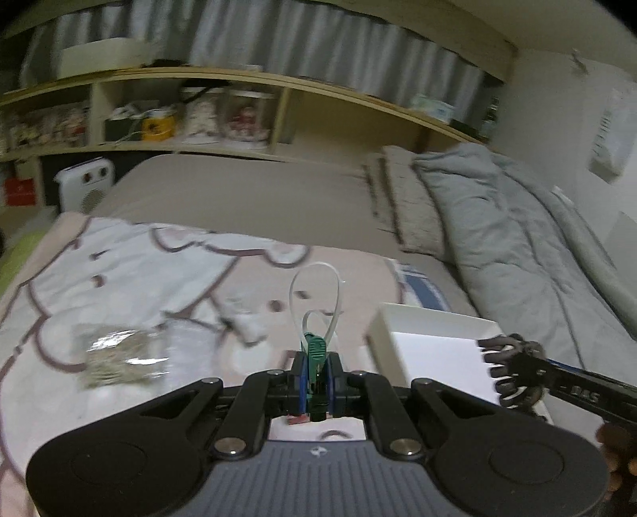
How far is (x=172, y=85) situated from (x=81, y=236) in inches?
34.63

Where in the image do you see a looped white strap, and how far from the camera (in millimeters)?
(315, 318), 436 millimeters

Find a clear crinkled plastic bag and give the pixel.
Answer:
(118, 358)

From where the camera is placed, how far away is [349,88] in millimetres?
1024

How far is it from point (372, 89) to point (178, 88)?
0.767m

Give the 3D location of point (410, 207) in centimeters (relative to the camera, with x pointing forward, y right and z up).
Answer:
(74.0, 24.4, 22.1)

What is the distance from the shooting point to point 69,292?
0.317m

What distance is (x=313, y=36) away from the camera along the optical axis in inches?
34.03

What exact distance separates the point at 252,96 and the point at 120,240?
700mm

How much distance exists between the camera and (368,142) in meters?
1.163

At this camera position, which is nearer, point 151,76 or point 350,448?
point 350,448

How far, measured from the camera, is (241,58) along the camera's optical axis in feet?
2.947

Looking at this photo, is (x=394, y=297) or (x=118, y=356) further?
(x=394, y=297)

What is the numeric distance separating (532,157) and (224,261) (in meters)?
1.271

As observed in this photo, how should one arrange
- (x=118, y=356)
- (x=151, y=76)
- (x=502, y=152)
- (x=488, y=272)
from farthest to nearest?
(x=502, y=152), (x=151, y=76), (x=488, y=272), (x=118, y=356)

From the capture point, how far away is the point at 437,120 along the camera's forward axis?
0.902 meters

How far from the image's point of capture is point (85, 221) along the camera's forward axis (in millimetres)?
412

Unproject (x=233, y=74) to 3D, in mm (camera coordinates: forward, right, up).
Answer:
(708, -261, 666)

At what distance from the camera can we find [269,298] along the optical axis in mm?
440
